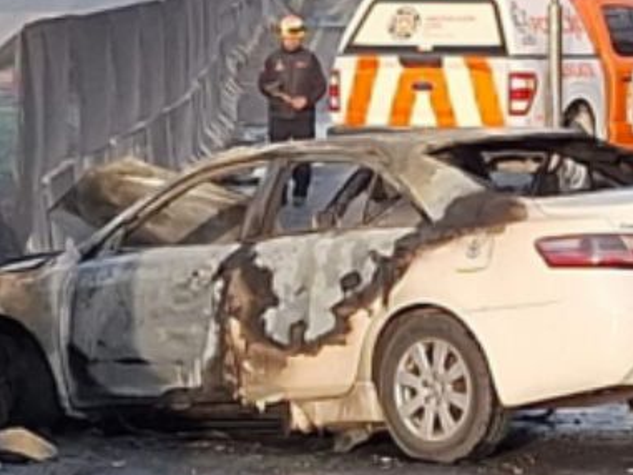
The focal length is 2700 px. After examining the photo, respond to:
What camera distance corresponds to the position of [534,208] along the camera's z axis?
11.3 metres

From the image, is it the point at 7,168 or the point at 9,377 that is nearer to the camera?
the point at 9,377

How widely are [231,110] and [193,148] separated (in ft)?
15.8

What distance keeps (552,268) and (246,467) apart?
1.69m

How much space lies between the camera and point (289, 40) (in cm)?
2082

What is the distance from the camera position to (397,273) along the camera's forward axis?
37.9 feet

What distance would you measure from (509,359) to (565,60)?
12.7m

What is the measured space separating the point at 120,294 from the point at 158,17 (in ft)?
40.1

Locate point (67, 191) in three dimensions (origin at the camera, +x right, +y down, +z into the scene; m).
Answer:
(-1.59, -0.29, 17.24)

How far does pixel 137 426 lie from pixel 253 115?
2046 cm

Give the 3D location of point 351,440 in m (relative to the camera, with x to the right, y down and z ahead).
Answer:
(0.16, 0.91, 12.10)

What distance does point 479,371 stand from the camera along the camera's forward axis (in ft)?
37.0

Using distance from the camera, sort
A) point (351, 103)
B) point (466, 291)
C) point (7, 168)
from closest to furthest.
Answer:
point (466, 291) → point (7, 168) → point (351, 103)

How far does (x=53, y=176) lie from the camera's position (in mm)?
17442

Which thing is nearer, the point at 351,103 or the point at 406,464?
the point at 406,464

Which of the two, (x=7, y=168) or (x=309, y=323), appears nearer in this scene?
(x=309, y=323)

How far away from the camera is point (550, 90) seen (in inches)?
910

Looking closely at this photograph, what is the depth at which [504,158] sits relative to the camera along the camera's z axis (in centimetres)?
1231

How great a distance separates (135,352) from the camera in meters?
12.4

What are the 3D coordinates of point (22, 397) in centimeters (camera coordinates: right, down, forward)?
(-140, 76, 1283)

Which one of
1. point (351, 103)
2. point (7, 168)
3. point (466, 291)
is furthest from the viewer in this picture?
point (351, 103)

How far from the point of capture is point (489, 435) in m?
11.4

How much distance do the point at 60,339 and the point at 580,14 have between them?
12.0 metres
